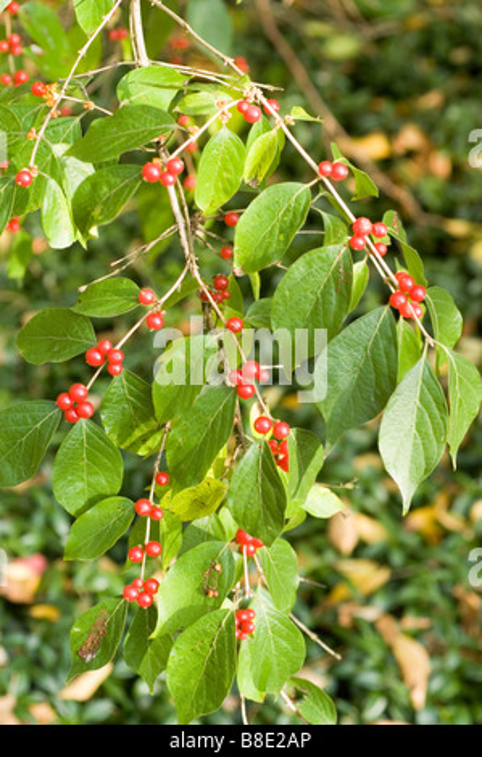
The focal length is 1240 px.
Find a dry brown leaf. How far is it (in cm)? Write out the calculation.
Location: (86, 685)
Edges: (60, 698), (112, 667)
Span in the image = sqrt((112 - 60)**2 + (698 - 667)**2) = 61 px
Real span ~ 3.5 cm
Depth = focal length * real span / span in the image = 1240 * 3.5 / 61 = 71.1 cm
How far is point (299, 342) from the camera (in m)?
0.371
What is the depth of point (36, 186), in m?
0.407
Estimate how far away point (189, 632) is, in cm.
37.8
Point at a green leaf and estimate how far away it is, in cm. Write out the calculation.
Location: (413, 429)
Edges: (403, 511), (424, 358)
Span in the image = sqrt((424 - 403)**2 + (511 - 358)**2) = 154 px
Real span ~ 4.5 cm
Depth = focal length * real span / span in the image = 1240 * 4.5 / 154 = 36.2 cm
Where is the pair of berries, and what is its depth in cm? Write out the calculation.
Location: (408, 297)
Edges: (403, 271), (413, 318)
Span in the image = sqrt((413 - 403)**2 + (318 - 271)**2) = 48 px
Real span ~ 1.5 cm
Depth = focal length * real span / span in the image = 1240 * 1.5 / 48 = 38.8 cm
